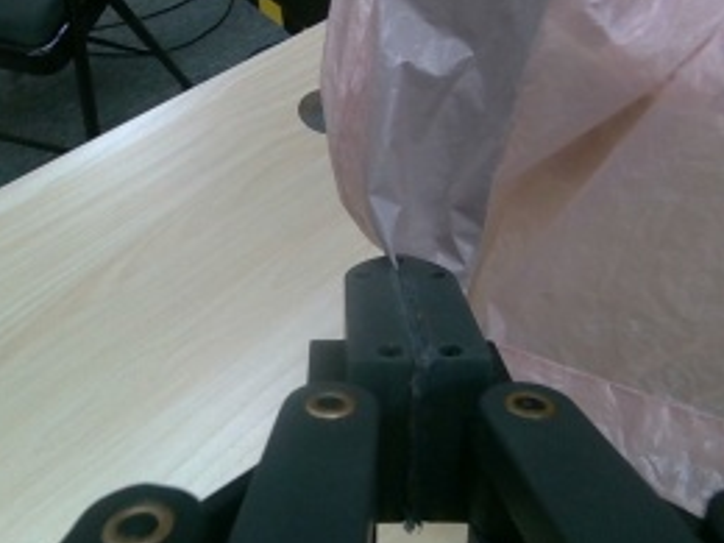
Which of the spot at pixel [282, 254] and the spot at pixel [235, 45] is at the greater distance from the camera? Reply in plain English.
That would be the spot at pixel [235, 45].
Which of the spot at pixel [82, 59] and the spot at pixel [460, 380] is at the greater distance from the camera? Reply in plain English.
That would be the spot at pixel [82, 59].
Which of the spot at pixel [104, 76] and the spot at pixel [279, 279] is at the greater distance from the camera? Reply in plain English.
That would be the spot at pixel [104, 76].
